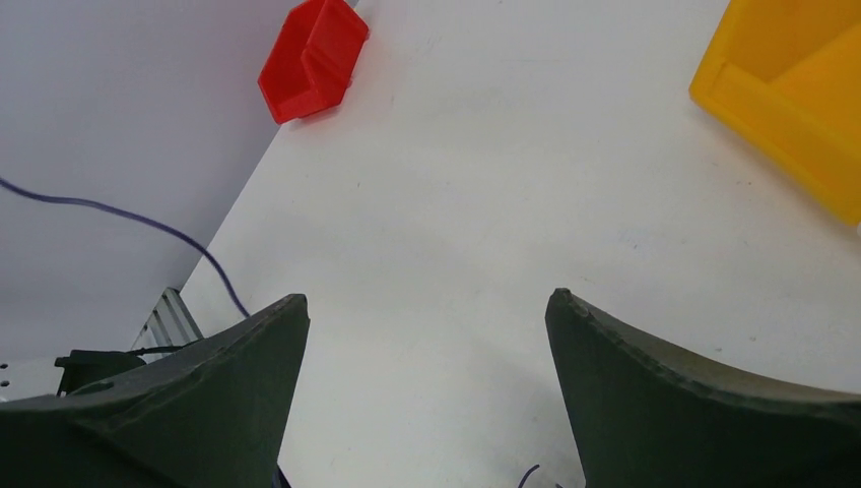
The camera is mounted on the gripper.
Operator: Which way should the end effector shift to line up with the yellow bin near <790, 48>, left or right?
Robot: From what I can see, right.
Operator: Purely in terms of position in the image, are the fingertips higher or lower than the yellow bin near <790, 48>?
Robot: In the image, the fingertips appear lower than the yellow bin near <790, 48>.
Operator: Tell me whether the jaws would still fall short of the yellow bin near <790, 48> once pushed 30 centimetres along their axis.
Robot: No
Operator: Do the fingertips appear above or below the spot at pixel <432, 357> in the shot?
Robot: In the shot, the fingertips are above the spot at pixel <432, 357>.
